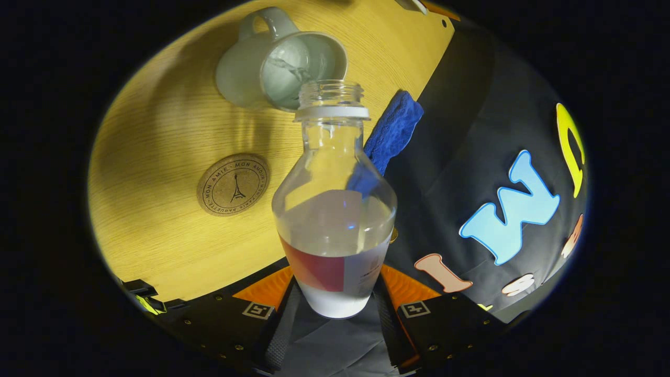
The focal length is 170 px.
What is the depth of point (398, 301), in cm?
7.6
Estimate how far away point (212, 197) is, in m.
0.179
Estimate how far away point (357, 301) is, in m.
0.103
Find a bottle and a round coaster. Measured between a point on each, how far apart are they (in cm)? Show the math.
Bottle: pixel (333, 199), depth ≈ 6.8 cm
Round coaster: pixel (233, 181), depth ≈ 19.1 cm
Difference in the image plane ≈ 13.6 cm
Depth difference = 19.1 - 6.8 = 12.3 cm
Total distance = √(difference in the image plane² + depth difference²) = √(13.6² + 12.3²) = 18.3 cm
